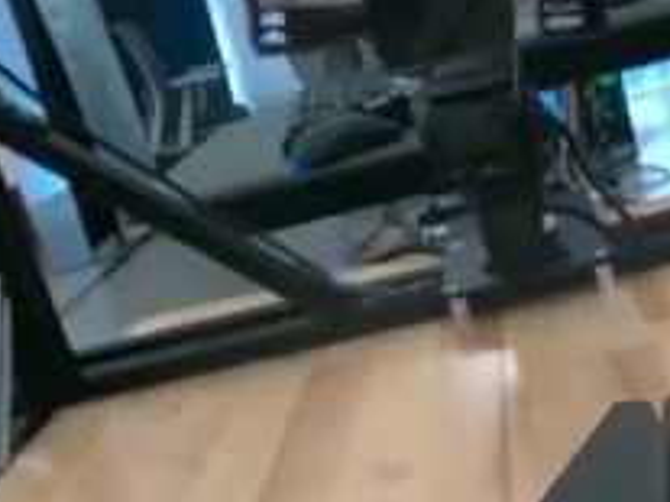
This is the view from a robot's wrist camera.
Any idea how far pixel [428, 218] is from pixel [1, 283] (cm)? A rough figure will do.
47 centimeters
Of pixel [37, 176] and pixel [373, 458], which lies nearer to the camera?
Pixel [373, 458]
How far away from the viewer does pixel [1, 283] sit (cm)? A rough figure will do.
80 centimeters
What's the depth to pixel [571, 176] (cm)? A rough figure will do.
78 centimeters
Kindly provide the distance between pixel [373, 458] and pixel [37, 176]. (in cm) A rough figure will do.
38 centimeters
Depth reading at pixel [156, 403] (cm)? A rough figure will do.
78 centimeters
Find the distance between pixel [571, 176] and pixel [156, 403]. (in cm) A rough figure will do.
34 centimeters
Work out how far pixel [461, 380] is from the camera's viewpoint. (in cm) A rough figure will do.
65 centimeters
